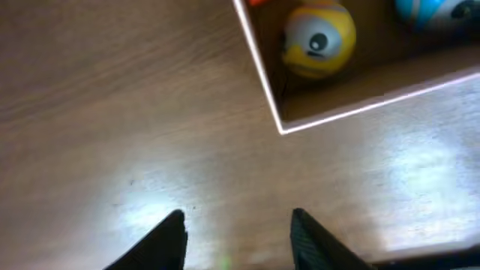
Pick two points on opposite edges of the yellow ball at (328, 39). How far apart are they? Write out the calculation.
Actual size: about 5.2 cm
Edges: (283, 37), (354, 41)
Size in the image = sqrt((354 - 283)^2 + (41 - 37)^2) = 71 px
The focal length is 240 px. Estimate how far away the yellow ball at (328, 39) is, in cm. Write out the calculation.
Distance from the camera = focal length * actual size / size in the image = 240 * 5.2 / 71 = 17.6 cm
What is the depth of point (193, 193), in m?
0.30
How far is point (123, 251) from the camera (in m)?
0.36
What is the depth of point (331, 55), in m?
0.18
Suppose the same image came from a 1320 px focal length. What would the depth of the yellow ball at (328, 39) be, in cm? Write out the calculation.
Distance from the camera = focal length * actual size / size in the image = 1320 * 5.2 / 71 = 96.7 cm
